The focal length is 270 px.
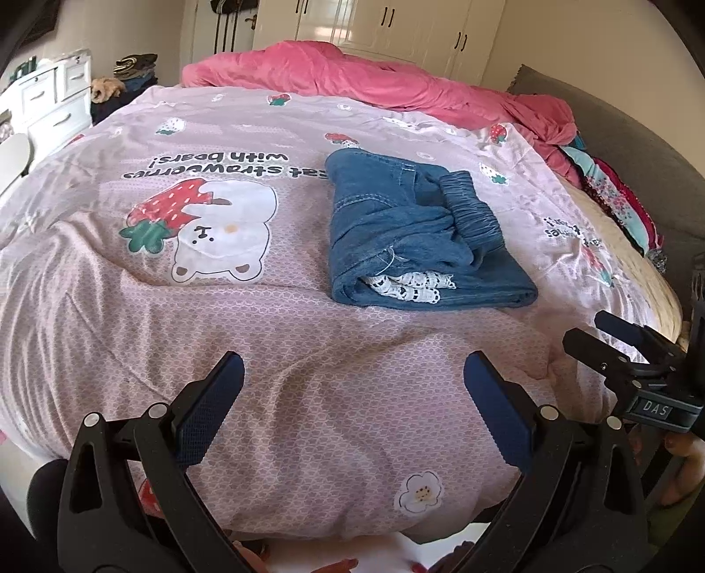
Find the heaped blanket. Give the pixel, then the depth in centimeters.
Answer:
(360,79), 66.3 centimeters

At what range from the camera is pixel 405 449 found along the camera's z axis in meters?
0.128

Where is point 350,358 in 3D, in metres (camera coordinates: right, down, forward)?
(-0.001, 0.045, 0.154)

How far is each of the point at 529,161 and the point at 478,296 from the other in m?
0.571

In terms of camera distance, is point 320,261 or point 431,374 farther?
point 320,261

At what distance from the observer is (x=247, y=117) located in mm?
395

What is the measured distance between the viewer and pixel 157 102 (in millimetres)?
440

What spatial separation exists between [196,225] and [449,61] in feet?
10.198

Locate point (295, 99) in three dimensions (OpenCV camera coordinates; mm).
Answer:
(-129, -414, 512)

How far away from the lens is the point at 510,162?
21.57 inches

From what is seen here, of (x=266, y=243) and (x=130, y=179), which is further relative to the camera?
(x=130, y=179)

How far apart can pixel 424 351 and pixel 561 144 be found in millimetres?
1304

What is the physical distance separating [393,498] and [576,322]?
0.244 meters

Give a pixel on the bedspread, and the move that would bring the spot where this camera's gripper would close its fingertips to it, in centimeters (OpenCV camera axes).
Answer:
(264, 308), offset (-5.4, -1.7, 3.1)

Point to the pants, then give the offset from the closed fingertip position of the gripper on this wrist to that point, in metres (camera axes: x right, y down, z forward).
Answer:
[422, 228], offset (0.045, -0.068, 0.035)

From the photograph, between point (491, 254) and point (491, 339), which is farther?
point (491, 254)

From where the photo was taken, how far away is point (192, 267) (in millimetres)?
170

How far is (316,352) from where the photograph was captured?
0.153 metres

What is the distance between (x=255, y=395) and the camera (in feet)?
0.423

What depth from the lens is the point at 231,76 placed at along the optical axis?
0.588 m
